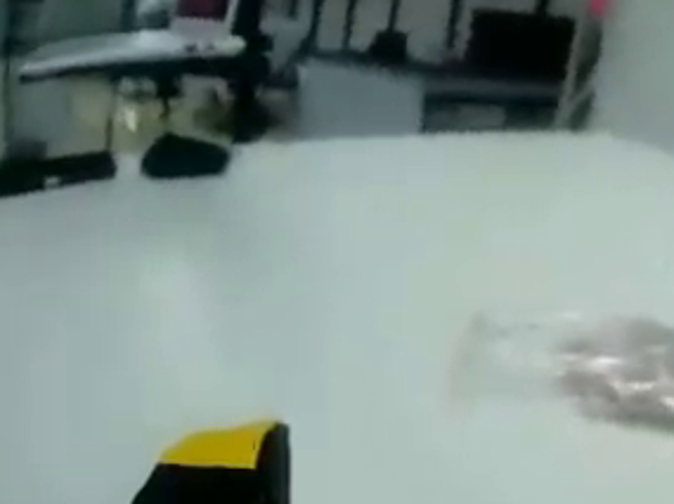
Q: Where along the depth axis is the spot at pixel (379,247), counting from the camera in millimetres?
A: Roughly 379 millimetres.
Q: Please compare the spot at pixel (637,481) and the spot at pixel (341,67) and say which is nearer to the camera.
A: Should be the spot at pixel (637,481).
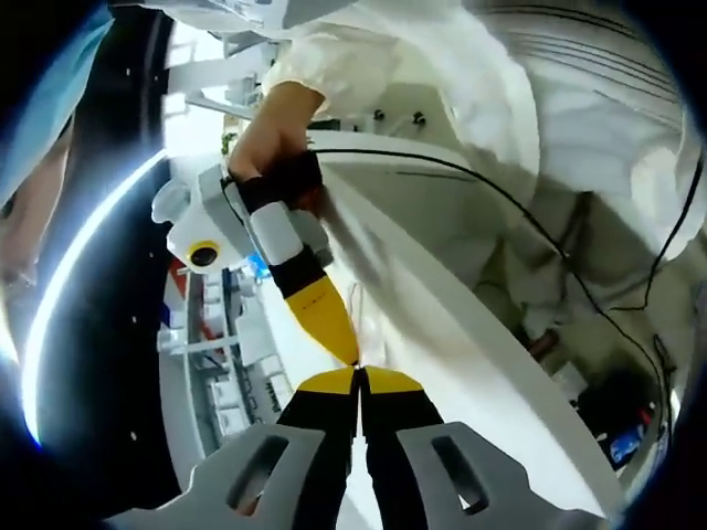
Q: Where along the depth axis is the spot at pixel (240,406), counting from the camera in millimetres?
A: Roughly 1817 millimetres.
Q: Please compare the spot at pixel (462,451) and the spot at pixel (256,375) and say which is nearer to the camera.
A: Should be the spot at pixel (462,451).
